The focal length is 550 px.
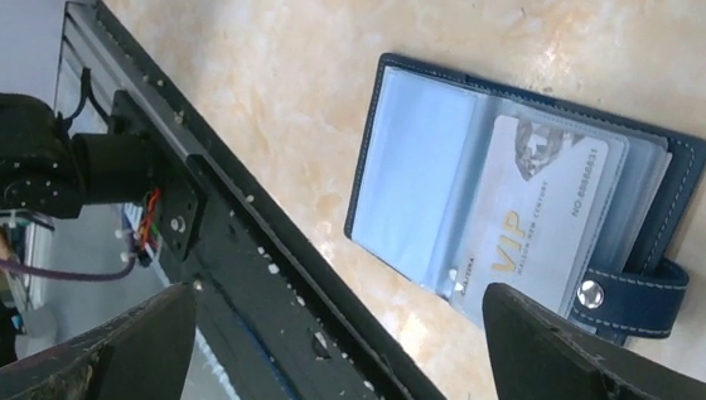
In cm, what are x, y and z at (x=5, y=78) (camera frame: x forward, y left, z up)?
(67.7, 43.2, 15.0)

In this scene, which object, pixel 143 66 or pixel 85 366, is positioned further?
pixel 143 66

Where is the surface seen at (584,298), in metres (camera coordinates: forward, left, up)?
(0.191, -0.082, -0.035)

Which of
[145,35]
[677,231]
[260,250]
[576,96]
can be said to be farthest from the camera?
[145,35]

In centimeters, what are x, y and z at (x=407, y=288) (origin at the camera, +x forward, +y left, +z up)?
(28.5, -2.9, -4.6)

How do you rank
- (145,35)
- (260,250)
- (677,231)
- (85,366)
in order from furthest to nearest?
(145,35)
(260,250)
(677,231)
(85,366)

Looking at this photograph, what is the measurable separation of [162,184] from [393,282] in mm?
270

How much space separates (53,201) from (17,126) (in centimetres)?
6.0

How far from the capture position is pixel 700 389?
3.10 inches

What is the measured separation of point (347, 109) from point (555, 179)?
0.140 m

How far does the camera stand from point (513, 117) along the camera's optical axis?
22.4cm

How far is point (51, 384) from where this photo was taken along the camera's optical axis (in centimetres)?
7.8

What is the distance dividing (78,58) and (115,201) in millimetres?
277

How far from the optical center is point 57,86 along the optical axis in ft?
2.352

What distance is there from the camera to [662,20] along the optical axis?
19.0 centimetres

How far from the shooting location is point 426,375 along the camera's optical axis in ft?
0.914

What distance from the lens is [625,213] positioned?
0.194 metres

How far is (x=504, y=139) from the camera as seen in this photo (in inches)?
8.94

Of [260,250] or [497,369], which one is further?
[260,250]

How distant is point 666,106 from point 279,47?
239 mm

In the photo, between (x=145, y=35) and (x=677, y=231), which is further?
(x=145, y=35)

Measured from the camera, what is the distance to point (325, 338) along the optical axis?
337 millimetres

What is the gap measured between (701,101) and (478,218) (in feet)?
0.308
